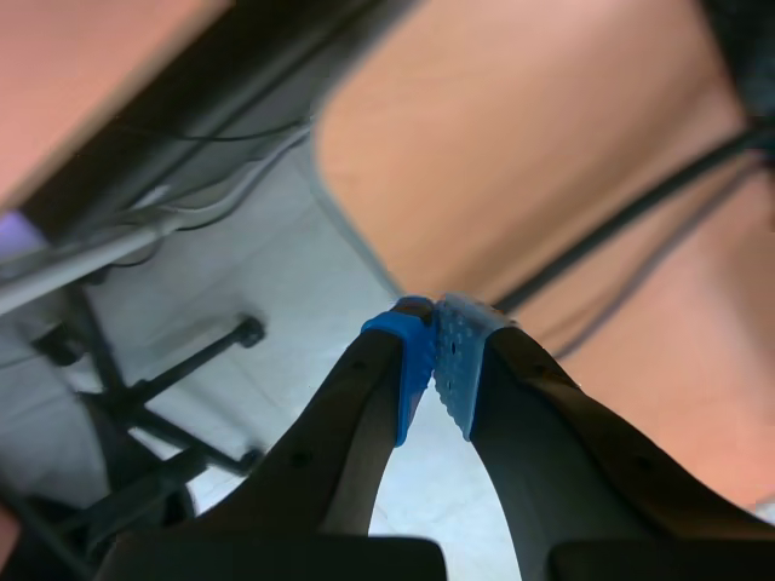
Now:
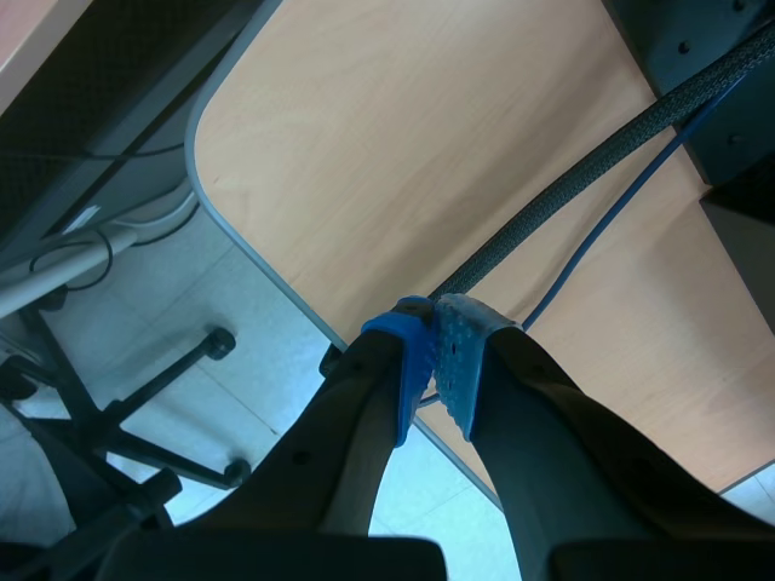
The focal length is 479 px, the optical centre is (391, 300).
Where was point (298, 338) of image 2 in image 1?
[328, 334]
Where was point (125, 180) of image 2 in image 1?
[195, 164]
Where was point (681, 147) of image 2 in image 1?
[765, 166]
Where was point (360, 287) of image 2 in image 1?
[447, 274]
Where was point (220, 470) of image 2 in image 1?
[237, 457]
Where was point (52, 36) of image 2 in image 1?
[195, 24]
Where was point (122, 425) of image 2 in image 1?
[148, 404]
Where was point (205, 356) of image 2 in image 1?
[235, 344]
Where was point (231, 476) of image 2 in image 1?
[247, 464]
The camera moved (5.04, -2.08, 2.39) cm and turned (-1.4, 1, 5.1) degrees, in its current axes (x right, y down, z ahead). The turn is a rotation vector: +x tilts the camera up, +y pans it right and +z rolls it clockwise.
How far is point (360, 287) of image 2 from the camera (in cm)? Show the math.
Match in image 1: (447, 274)
Lens distortion: small
Without the rotation = (447, 274) rotated by (1.4, -1, -5.1) degrees = (436, 258)
Shift in x = 436 - 360 = 76 px
Pixels from centre = 436 - 391 = 45 px
Depth = (focal length * move right - pixels from centre * move ahead) / shift = (479 * 5.04 - 45 * 2.39) / 76 = (2414.16 - 107.55) / 76 = 2306.61 / 76 = 30.4 cm
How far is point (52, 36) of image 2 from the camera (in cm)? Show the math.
Match in image 1: (195, 24)
Lens distortion: small
Without the rotation = (195, 24) rotated by (1.4, -1, -5.1) degrees = (157, 25)
Shift in x = 157 - 52 = 105 px
Pixels from centre = 157 - 391 = -234 px
Depth = (focal length * move right - pixels from centre * move ahead) / shift = (479 * 5.04 - (-234) * 2.39) / 105 = (2414.16 - (-559.26)) / 105 = 2973.42 / 105 = 28.3 cm
